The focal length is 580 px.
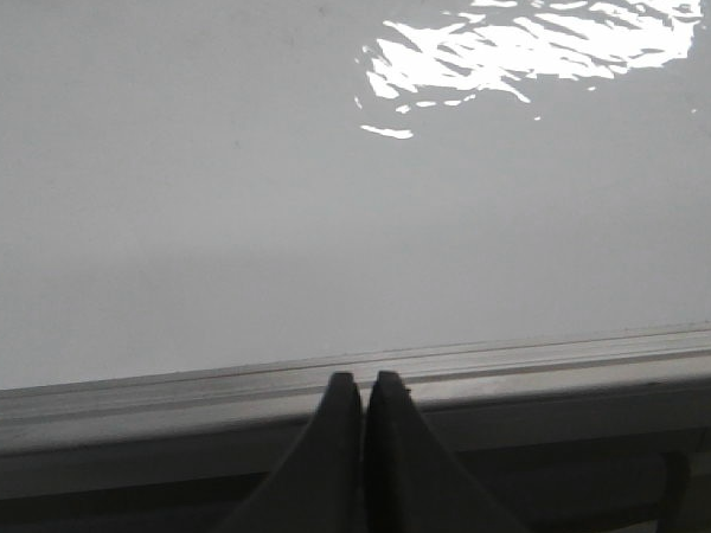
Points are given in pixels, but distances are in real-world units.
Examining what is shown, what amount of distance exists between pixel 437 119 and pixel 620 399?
10.7 cm

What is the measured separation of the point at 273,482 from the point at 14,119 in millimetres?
180

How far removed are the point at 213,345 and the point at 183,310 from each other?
0.015 m

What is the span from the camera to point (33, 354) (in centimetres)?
18.6

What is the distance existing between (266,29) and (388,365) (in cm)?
12.3

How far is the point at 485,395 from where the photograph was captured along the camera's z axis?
0.598ft

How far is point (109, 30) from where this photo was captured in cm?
20.5

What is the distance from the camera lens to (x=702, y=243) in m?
0.190

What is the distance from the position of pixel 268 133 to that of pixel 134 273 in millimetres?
63

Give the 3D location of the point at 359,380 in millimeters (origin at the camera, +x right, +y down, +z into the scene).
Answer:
(1, 21, 107)

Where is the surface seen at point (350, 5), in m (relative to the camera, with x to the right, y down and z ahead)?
(-0.002, -0.092, 0.204)

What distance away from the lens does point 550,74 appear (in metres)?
0.199

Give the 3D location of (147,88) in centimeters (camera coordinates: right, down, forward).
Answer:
(-7.1, -6.1, 20.2)

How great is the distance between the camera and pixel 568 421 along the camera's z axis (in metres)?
0.180

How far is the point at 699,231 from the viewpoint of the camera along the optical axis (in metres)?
0.190

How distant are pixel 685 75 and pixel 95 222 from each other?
0.205 meters

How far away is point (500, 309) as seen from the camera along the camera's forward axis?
0.187 metres

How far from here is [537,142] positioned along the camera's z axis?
0.195 m
